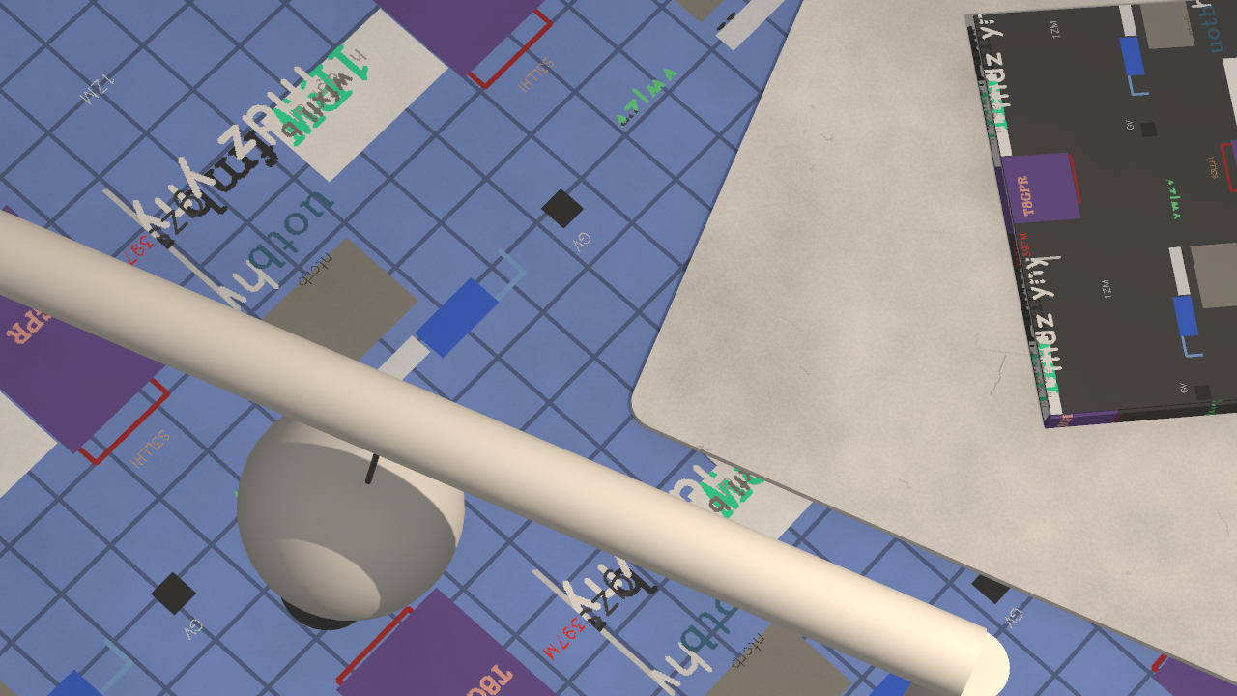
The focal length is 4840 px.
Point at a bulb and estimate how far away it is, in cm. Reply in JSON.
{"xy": [342, 527], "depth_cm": 118.5}
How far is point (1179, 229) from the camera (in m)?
1.527
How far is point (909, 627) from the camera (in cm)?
113.8
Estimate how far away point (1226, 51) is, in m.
1.554
